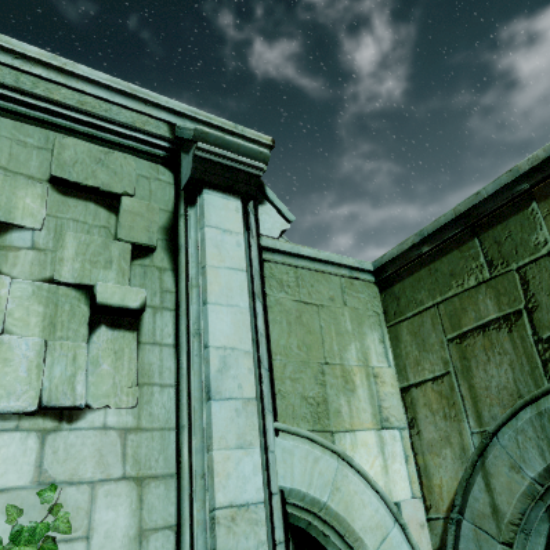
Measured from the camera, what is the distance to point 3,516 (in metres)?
3.20

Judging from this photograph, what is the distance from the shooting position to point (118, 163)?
4.93m

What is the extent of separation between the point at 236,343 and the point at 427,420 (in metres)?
3.01

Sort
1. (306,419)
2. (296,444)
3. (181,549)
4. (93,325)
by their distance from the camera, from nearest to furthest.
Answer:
(181,549), (93,325), (296,444), (306,419)

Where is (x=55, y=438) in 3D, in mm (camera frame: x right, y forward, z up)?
(-1764, 3593, -1336)

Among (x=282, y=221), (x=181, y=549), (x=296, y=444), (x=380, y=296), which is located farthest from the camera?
(x=380, y=296)

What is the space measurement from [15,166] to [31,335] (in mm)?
1742

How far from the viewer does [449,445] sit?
5.33 metres

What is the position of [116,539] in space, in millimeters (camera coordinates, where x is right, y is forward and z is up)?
(-1257, 3478, -2124)

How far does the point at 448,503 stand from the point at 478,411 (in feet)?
4.05

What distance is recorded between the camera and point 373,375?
607cm

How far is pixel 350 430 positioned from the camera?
17.9 feet

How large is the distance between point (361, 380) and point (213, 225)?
2885 mm

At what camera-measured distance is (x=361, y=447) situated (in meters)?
5.42

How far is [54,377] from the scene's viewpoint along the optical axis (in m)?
3.64

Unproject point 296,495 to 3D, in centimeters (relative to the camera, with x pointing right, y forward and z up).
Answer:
(24, 457, -236)

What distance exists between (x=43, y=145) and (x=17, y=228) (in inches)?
40.7

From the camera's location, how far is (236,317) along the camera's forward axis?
4520 millimetres

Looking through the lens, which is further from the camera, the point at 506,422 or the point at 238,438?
the point at 506,422

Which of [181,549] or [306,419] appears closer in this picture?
[181,549]

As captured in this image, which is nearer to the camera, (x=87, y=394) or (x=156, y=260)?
(x=87, y=394)

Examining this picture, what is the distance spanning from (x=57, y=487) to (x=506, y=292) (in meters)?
4.87

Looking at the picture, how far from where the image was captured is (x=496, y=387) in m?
4.94
